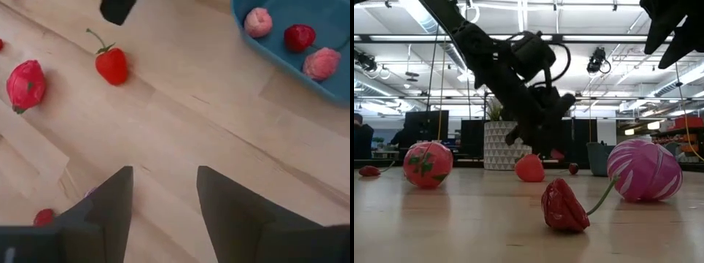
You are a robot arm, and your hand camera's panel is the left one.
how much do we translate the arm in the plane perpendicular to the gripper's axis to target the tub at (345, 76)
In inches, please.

Right by 6.7 in, then up by 1.1 in.

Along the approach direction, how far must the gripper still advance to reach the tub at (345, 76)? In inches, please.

4.8 in.

